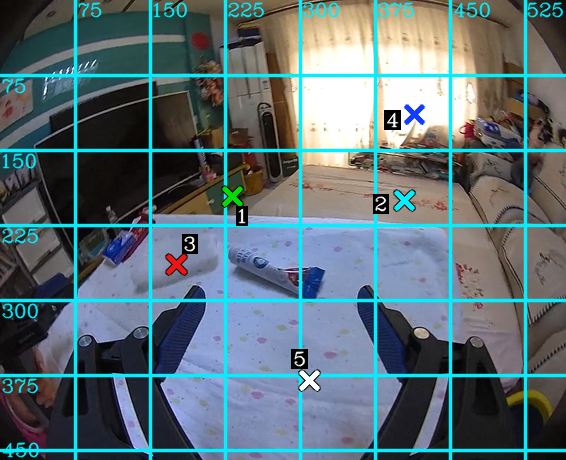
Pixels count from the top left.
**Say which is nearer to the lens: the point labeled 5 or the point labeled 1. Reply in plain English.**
Looking at the point labeled 5 and the point labeled 1, the camera sits closer to the point labeled 5.

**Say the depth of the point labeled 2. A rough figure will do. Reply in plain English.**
In this image, the depth of the point labeled 2 is roughly 148 centimetres.

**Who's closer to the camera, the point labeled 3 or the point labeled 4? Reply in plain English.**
Comparing how far the point labeled 3 and the point labeled 4 are from the camera, the nearer is the point labeled 3.

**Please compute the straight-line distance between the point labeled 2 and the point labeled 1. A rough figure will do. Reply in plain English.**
A string stretched from the point labeled 2 to the point labeled 1 would measure 155 centimetres.

